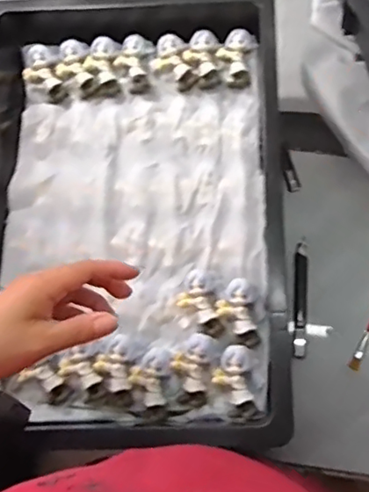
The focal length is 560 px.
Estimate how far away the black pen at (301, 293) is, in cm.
66.5
